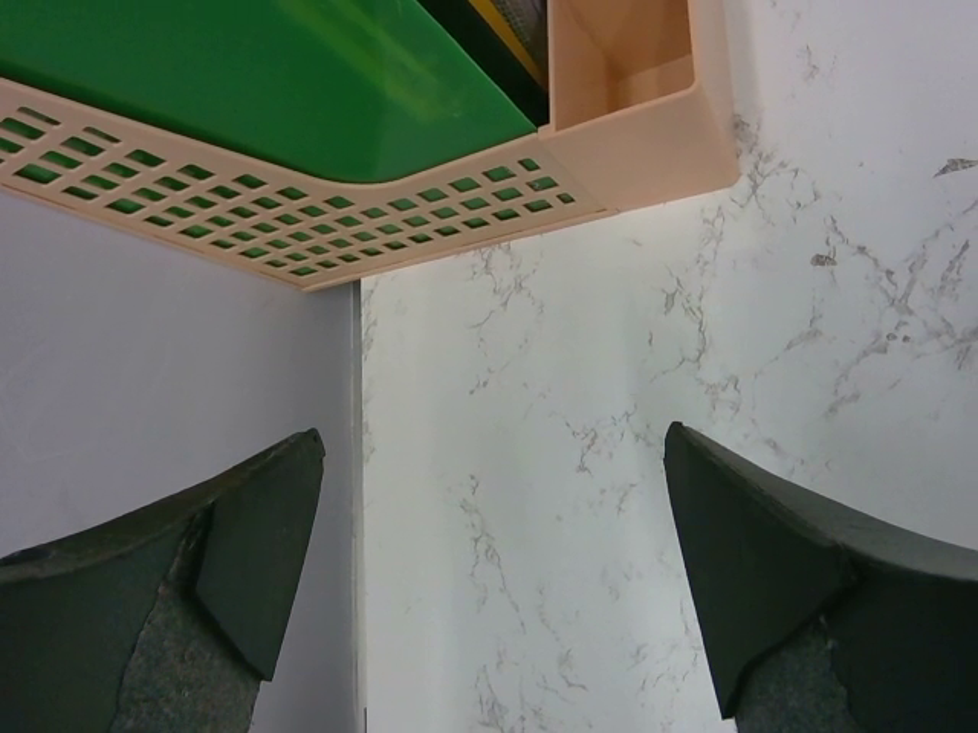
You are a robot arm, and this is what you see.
from the fingertips, is the peach file rack at (612,145) under 25 cm away
(1) No (2) Yes
(2)
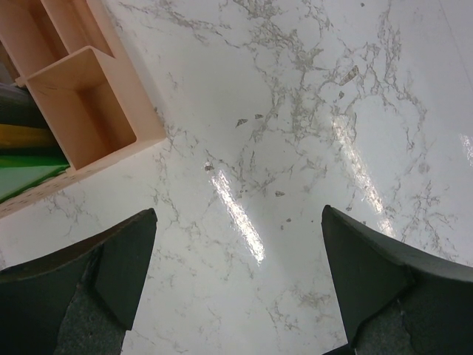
from the fingertips, is the rigid peach lattice rack at (82,95) under 20 cm away
(1) No (2) Yes
(1)
